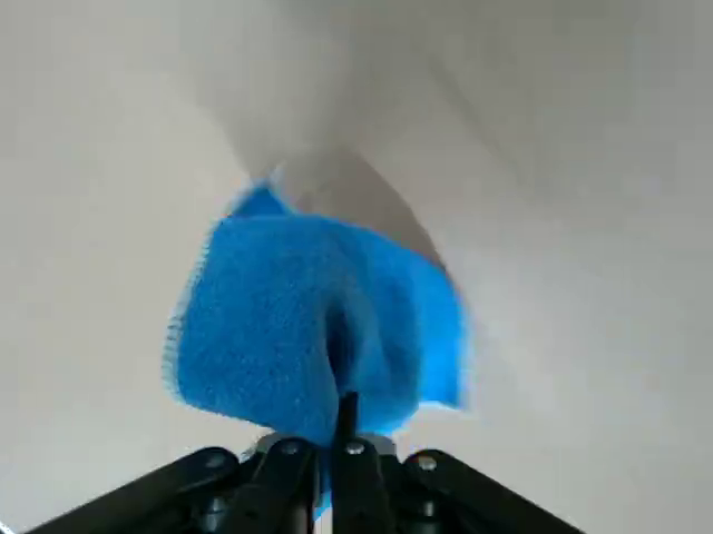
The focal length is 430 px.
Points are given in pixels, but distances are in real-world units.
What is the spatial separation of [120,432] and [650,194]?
416 mm

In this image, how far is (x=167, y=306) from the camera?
0.31 meters

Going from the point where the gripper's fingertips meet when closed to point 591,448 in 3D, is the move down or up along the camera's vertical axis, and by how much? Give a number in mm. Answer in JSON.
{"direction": "down", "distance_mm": 79}

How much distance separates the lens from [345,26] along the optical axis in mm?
240

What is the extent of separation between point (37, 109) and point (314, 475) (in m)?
0.29

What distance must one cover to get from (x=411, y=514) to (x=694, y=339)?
10.84 inches

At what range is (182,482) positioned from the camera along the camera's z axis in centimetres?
9.5

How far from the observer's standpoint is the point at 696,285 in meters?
0.27

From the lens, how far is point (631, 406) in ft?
0.98

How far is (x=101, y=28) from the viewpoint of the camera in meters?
0.25

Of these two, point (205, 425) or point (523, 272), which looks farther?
point (205, 425)

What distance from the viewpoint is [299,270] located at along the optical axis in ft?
0.58

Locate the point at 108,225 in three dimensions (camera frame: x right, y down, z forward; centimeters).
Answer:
(-16.9, -3.3, 29.1)

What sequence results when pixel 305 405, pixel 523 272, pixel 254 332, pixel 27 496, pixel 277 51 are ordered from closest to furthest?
1. pixel 305 405
2. pixel 254 332
3. pixel 277 51
4. pixel 523 272
5. pixel 27 496

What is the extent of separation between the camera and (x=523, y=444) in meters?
0.32

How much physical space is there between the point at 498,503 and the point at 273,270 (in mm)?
120

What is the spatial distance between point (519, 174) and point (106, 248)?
0.907ft

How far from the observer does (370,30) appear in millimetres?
239

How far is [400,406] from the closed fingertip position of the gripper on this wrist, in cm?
5.6

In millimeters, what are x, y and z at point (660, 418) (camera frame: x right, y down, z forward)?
(212, 103, 301)

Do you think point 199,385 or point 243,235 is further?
point 243,235

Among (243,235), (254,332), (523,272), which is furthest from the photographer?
(523,272)

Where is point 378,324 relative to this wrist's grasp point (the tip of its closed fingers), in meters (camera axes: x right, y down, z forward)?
(0.018, -0.025, 0.063)

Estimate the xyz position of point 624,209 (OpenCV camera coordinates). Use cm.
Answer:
(16.0, -3.8, 25.8)

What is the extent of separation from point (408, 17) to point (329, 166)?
9.3cm

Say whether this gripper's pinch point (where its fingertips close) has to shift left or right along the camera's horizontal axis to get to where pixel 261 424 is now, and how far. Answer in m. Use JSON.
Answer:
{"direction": "left", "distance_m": 0.021}

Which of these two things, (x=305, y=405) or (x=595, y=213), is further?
(x=595, y=213)
